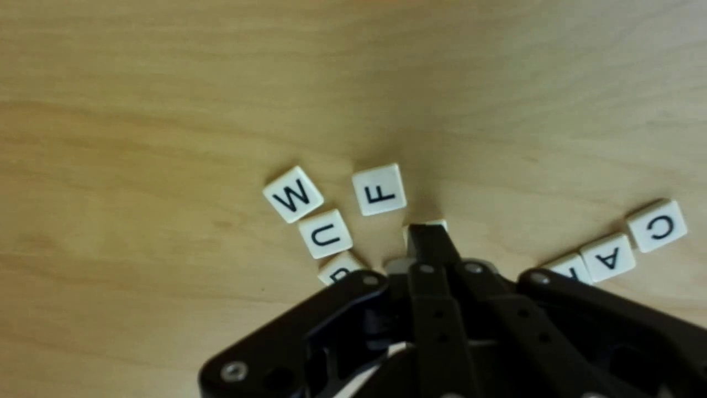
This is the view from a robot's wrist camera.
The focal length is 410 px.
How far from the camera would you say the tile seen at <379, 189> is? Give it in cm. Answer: Close to 16.3 cm.
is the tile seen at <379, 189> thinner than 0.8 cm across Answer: nope
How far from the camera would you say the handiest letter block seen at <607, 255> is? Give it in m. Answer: Around 0.174 m.
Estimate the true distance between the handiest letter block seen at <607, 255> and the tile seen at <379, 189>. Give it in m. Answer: About 0.103 m apart.
